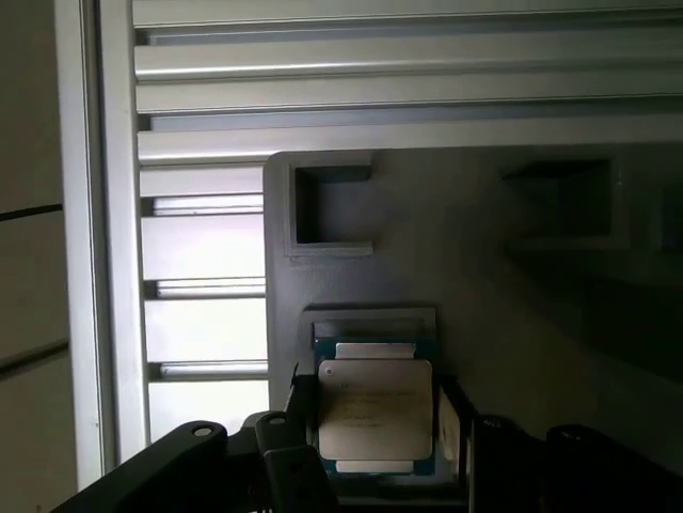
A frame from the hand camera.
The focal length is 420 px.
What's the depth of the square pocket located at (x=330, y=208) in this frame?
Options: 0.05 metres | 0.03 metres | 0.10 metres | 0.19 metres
0.19 metres
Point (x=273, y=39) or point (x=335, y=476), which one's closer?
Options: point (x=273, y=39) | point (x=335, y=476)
point (x=335, y=476)
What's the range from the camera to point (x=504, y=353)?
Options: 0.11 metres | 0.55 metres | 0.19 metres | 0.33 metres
0.19 metres
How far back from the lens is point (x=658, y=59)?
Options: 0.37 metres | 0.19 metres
0.19 metres
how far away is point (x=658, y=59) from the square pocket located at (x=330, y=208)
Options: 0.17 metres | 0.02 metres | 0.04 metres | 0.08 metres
0.17 metres
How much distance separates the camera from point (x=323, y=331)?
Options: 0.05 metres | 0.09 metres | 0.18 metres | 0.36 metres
0.18 metres
